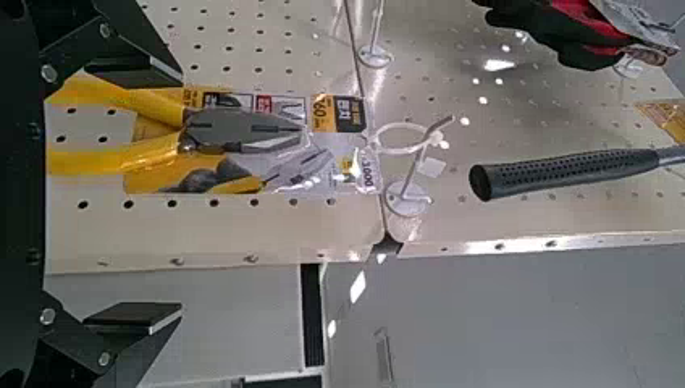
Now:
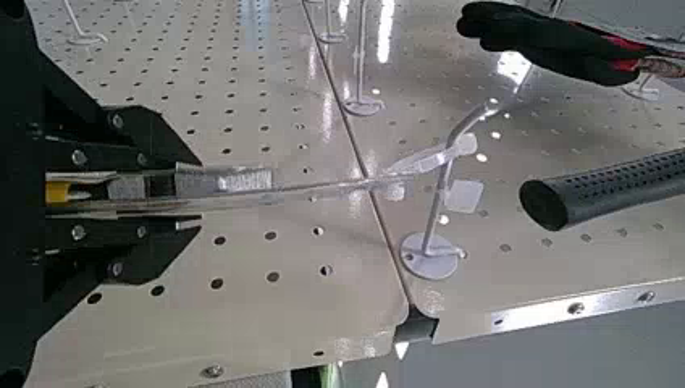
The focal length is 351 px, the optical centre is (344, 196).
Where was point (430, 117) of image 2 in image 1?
[432, 75]
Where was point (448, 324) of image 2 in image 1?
[409, 247]
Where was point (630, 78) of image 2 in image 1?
[612, 62]
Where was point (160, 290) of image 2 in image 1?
[215, 203]
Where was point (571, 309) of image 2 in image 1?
[497, 247]
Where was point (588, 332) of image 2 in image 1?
[538, 261]
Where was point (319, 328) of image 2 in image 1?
[322, 240]
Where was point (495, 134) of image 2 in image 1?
[482, 100]
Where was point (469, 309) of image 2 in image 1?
[425, 239]
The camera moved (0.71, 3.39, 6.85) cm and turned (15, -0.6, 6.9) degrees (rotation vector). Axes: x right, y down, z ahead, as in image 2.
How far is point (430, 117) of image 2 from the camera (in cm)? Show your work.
Same point in image 1: (432, 75)
Lens distortion: small
Corrected for the turn = (432, 75) rotated by (-15, 0.6, -6.9) degrees = (422, 162)
Disparity in y = 162 - 117 = 45 px
Pixels from centre = 162 - 196 = -34 px
Depth = (focal length * move down - pixels from centre * move ahead) / disparity = (351 * 3.39 - (-34) * 6.85) / 45 = (1189.89 - (-232.9)) / 45 = 1422.79 / 45 = 31.6 cm
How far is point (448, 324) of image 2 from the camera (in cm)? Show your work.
Same point in image 1: (409, 247)
Lens distortion: small
Corrected for the turn = (409, 247) rotated by (-15, 0.6, -6.9) degrees = (430, 337)
Disparity in x = 430 - 448 = -18 px
Pixels from centre = 430 - 344 = 86 px
Depth = (focal length * move right - pixels from centre * move ahead) / disparity = (351 * 0.71 - 86 * 6.85) / (-18) = (249.21 - 589.1) / (-18) = -339.89 / (-18) = 18.9 cm
